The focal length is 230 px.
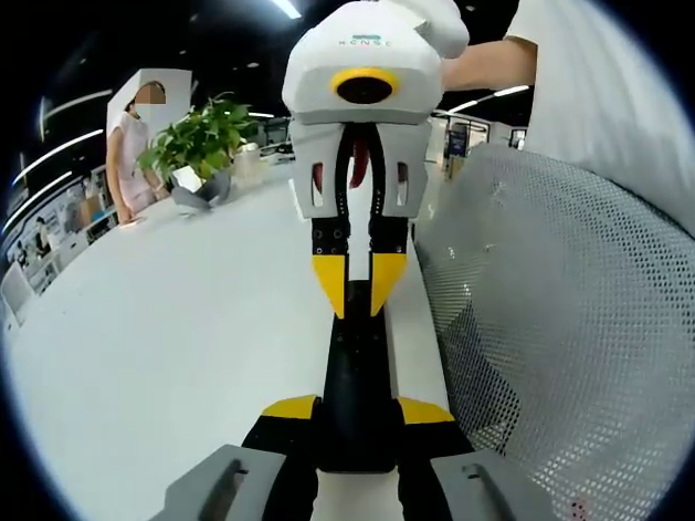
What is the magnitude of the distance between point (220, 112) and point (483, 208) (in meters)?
0.68

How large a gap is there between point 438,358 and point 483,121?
19.021ft

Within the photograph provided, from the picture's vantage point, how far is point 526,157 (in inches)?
5.73

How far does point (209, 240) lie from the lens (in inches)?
13.45

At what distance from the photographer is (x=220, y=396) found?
0.12 metres

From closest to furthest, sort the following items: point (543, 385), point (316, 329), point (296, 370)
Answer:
point (543, 385)
point (296, 370)
point (316, 329)

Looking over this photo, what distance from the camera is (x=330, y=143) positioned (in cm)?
13.3

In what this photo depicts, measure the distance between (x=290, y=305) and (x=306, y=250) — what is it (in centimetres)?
10.4

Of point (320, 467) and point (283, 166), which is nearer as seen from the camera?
point (320, 467)

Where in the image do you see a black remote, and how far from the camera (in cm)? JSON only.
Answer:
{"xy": [357, 384], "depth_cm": 12.5}

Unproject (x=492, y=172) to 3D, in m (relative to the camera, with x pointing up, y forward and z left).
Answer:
(0.093, 0.190, -0.142)

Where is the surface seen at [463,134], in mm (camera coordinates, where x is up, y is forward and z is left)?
(2923, 4257, -2542)

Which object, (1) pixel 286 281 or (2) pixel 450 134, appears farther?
(2) pixel 450 134

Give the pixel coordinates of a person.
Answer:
[133,153]

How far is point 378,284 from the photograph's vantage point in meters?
0.16

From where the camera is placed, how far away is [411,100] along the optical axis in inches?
3.87

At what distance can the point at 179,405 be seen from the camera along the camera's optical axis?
0.353 feet

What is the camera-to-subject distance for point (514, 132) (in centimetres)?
341.4

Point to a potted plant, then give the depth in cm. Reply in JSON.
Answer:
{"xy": [200, 146], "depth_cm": 47.8}

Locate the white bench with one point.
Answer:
(161, 351)

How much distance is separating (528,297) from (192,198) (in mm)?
596
